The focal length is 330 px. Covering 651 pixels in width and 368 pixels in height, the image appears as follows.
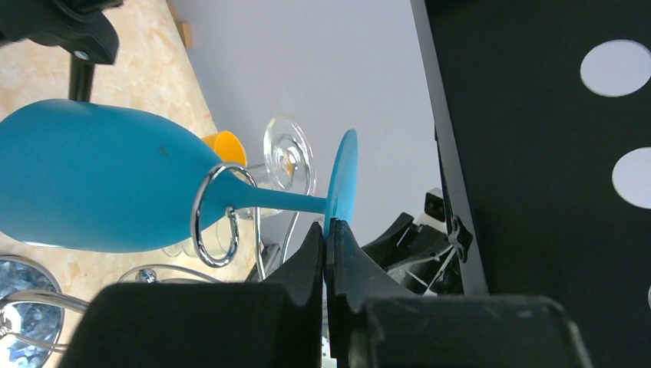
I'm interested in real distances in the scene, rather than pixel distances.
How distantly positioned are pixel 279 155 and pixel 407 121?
57.3 cm

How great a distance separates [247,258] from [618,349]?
769 millimetres

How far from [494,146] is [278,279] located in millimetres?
107

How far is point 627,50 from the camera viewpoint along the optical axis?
12.6cm

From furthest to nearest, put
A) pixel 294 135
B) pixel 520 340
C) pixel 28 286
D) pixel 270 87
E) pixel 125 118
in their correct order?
pixel 270 87 → pixel 28 286 → pixel 294 135 → pixel 125 118 → pixel 520 340

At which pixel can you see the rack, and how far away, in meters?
(196, 221), 0.148 meters

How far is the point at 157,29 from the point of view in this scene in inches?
24.71

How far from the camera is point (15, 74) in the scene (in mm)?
383

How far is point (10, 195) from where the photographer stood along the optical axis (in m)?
0.140

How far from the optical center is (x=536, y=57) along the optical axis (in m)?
0.137

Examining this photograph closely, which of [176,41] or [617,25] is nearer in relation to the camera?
[617,25]

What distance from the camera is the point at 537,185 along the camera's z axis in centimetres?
13.1

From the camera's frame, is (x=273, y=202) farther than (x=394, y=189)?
No

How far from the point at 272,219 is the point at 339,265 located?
857 mm

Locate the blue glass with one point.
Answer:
(100, 176)

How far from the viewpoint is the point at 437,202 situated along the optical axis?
51.5cm

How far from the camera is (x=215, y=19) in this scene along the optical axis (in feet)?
2.401

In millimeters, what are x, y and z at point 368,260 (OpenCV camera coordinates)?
(11, 23, 98)

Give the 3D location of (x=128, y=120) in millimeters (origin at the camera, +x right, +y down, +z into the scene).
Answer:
(-94, -30, 153)
